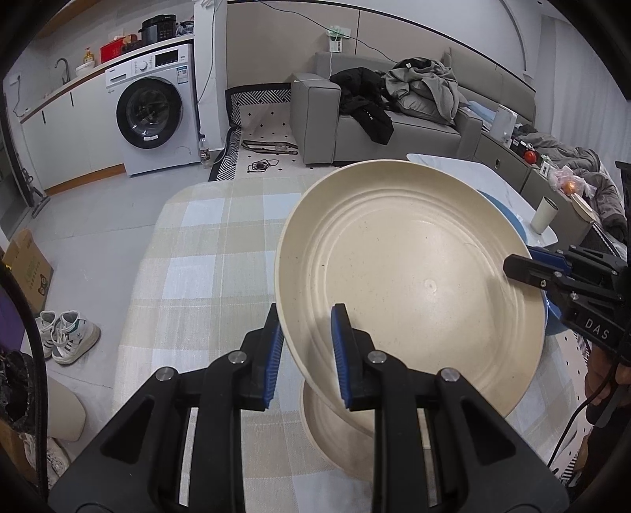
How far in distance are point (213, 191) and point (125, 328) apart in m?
0.40

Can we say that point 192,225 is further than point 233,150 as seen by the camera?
No

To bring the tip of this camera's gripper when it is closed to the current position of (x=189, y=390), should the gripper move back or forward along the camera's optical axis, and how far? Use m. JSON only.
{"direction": "back", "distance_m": 0.065}

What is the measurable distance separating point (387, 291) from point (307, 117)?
1721 mm

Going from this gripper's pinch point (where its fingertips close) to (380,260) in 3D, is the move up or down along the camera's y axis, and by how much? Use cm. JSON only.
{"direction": "up", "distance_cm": 2.7}

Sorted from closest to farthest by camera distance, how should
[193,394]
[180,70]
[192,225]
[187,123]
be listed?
[193,394] → [192,225] → [180,70] → [187,123]

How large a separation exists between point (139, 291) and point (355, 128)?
70.46 inches

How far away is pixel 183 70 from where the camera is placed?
1254 mm

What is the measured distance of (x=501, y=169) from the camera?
4.445 ft

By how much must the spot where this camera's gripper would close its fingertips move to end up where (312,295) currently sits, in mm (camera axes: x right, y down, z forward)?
(3, -6, 19)

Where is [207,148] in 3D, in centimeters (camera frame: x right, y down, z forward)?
(-86.9, -87.1, 182.4)

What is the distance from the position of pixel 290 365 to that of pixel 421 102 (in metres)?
2.31

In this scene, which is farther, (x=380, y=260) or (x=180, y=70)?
(x=180, y=70)

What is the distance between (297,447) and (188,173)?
82.70 inches

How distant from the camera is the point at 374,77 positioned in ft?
5.22

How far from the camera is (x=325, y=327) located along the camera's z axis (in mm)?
139

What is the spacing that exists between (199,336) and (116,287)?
1116 mm

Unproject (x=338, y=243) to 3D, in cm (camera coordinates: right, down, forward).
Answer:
(2.2, -0.5, 17.4)

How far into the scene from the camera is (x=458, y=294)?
0.554 ft

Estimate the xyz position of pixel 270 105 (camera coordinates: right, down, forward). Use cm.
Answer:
(-41.6, -157.1, 227.7)

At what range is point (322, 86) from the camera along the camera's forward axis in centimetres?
142.6

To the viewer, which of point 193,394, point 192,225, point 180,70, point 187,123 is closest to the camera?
point 193,394

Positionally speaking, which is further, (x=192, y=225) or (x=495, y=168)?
(x=495, y=168)

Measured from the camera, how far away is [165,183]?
1701mm

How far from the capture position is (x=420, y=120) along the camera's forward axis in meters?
1.77

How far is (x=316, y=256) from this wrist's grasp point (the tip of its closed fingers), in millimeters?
45

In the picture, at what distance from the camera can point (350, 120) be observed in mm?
1620
